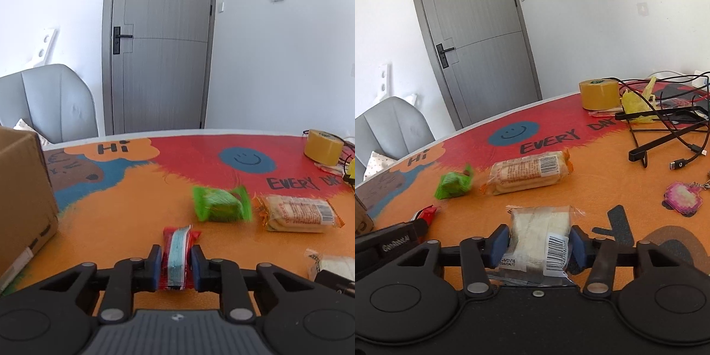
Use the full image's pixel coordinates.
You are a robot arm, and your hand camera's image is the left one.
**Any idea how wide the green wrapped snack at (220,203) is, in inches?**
Something like 1.2 inches.

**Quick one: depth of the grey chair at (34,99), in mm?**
The grey chair at (34,99) sits about 590 millimetres away.

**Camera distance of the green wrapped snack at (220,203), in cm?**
Depth: 19.1 centimetres.

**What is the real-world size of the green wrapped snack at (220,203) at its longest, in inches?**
Roughly 2.1 inches at its longest.

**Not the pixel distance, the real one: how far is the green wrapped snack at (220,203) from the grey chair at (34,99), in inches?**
Close to 29.4 inches.

